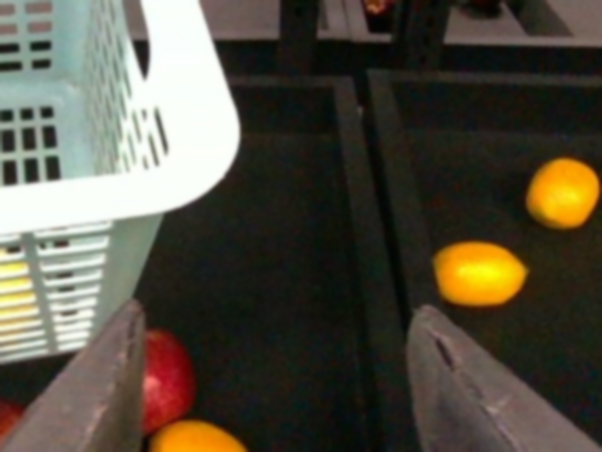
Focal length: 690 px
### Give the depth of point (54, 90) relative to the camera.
0.451m

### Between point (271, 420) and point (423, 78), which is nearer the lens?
point (271, 420)

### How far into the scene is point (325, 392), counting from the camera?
0.573m

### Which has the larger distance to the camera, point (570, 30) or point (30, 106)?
point (570, 30)

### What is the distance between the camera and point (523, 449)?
0.075m

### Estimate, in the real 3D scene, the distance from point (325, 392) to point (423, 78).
0.427m

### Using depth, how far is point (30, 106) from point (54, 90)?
0.020m

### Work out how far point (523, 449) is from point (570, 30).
1.119m

